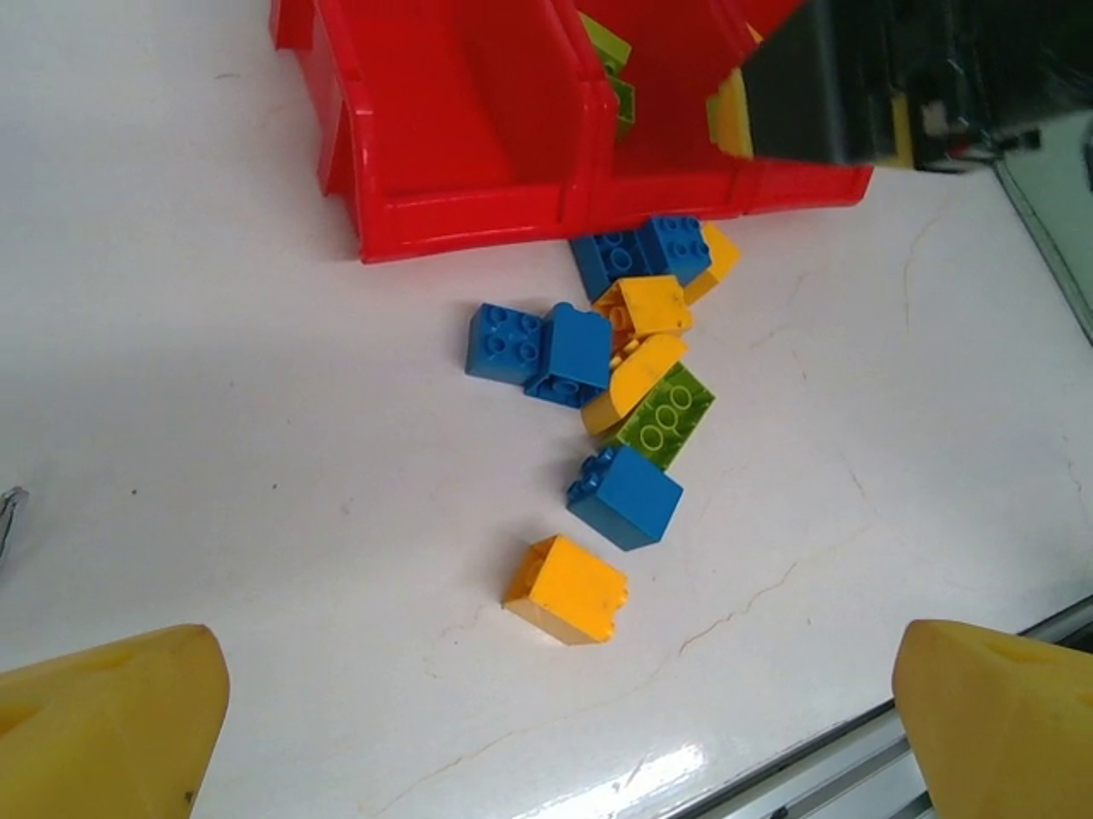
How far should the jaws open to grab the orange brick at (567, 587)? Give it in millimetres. Somewhere near 48 millimetres.
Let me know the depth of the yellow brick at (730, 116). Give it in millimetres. 261 millimetres, roughly.
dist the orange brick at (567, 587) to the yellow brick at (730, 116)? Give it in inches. 7.9 inches
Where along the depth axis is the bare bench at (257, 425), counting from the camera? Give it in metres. I'd say 0.283 metres.
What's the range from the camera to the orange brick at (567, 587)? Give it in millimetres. Maybe 283 millimetres.
